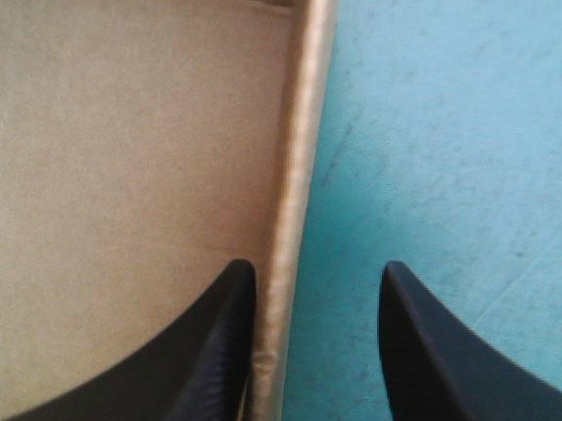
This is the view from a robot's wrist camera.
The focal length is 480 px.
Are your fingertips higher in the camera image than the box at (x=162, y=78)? no
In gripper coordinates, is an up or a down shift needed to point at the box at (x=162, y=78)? up
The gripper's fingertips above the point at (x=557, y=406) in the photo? yes
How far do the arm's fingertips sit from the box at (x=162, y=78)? 102 mm
